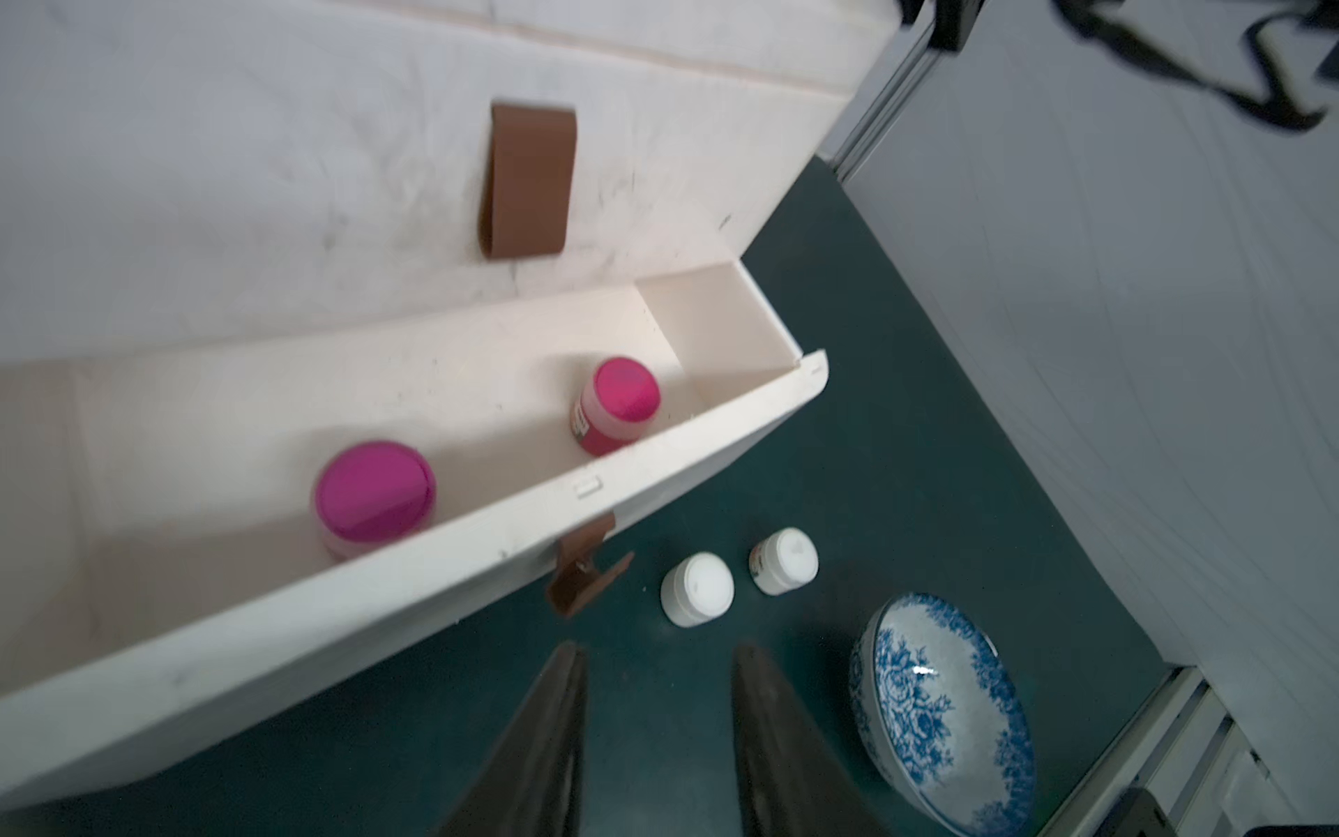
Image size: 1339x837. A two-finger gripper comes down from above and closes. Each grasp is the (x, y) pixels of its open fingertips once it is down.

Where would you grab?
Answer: [[755, 525], [792, 609]]

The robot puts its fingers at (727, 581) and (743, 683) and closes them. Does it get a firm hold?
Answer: No

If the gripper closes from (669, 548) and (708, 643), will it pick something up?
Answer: Yes

